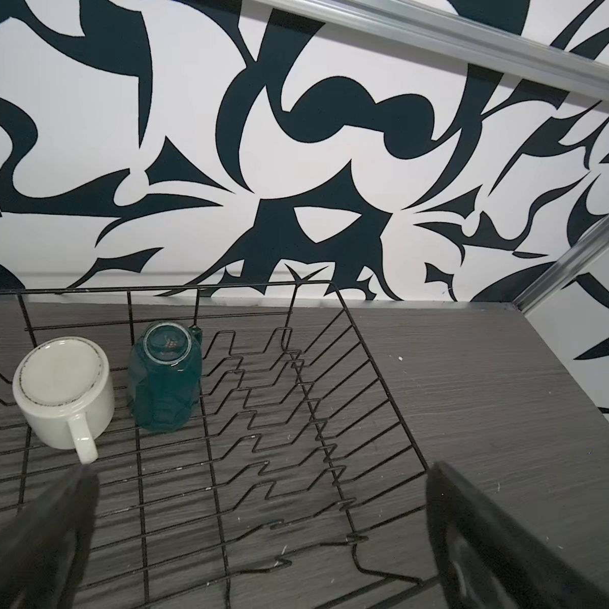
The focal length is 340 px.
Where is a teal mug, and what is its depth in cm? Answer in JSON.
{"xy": [165, 351], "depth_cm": 33.1}
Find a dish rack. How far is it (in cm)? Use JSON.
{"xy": [263, 506], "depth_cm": 39.2}
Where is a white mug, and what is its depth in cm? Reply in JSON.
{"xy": [60, 385], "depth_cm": 31.8}
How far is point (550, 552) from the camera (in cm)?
6.5
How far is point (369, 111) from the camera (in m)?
0.437
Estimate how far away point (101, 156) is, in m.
0.405
